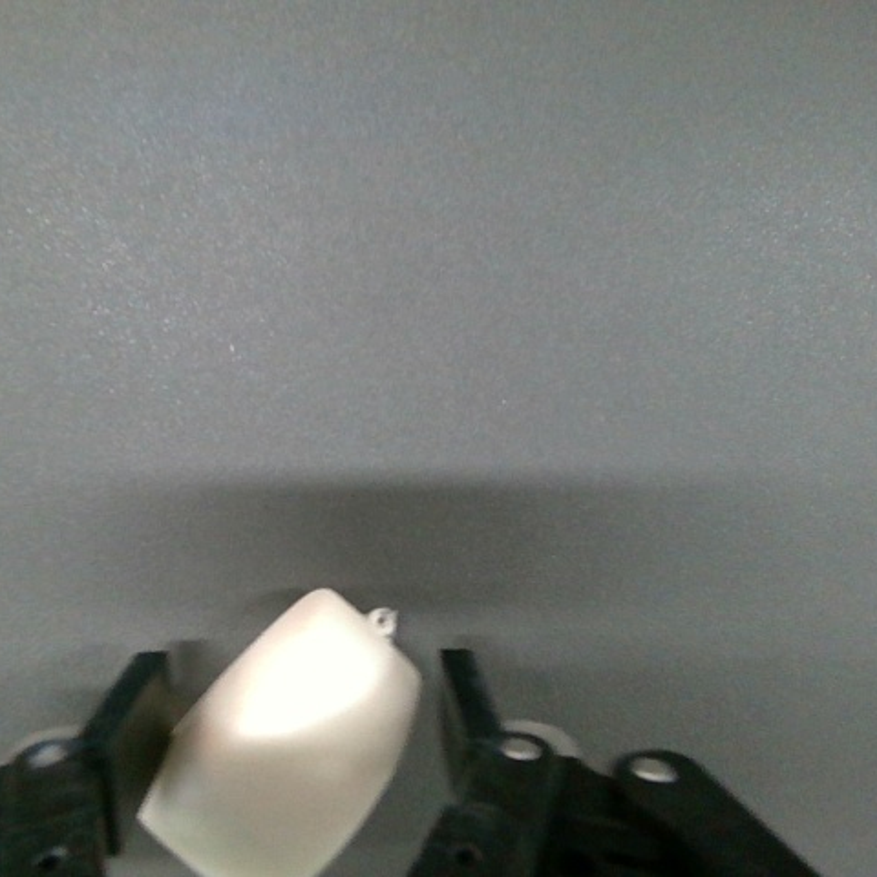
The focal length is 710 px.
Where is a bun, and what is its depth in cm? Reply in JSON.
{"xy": [282, 740], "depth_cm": 12.9}
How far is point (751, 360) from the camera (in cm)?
16.6
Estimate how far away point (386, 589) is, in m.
0.16
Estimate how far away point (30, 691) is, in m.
0.16
